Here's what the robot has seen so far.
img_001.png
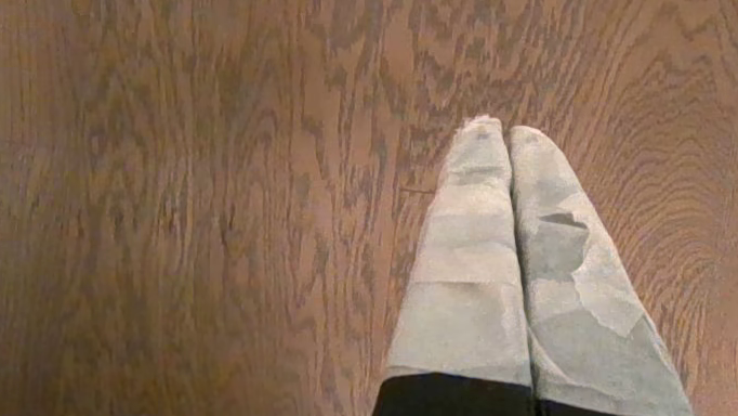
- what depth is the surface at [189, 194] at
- 56.1 centimeters.
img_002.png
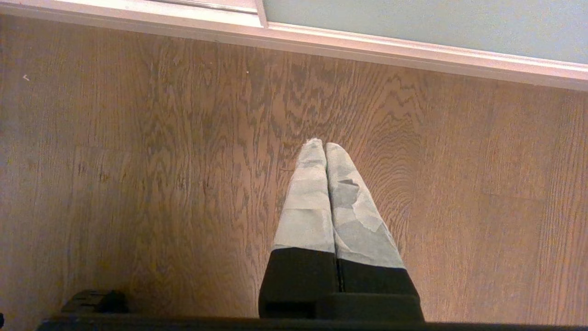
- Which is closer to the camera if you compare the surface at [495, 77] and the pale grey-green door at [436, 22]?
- The pale grey-green door at [436, 22].
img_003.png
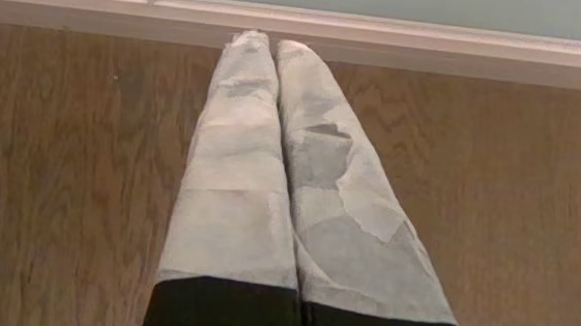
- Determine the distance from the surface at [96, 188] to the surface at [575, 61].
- 49.0 centimeters.
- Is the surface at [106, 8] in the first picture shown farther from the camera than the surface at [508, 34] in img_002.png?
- Yes.
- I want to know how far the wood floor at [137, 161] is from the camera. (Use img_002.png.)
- 54.2 centimeters.
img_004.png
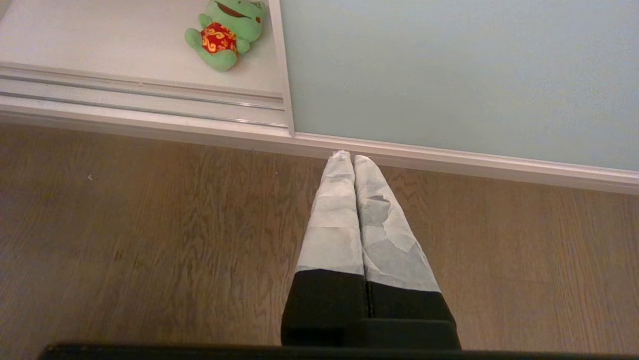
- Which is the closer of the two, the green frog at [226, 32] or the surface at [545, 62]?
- The surface at [545, 62].
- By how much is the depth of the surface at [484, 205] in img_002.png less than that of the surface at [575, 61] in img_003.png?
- 12.5 centimeters.
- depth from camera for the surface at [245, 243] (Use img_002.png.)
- 55.6 centimeters.
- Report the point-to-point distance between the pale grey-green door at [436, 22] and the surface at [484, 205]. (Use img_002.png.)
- 36.4 centimeters.
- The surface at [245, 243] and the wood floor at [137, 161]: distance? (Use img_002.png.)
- 25.0 centimeters.
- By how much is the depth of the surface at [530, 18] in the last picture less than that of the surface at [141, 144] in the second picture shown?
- 18.9 centimeters.
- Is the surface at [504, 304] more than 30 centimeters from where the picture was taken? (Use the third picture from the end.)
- Yes.
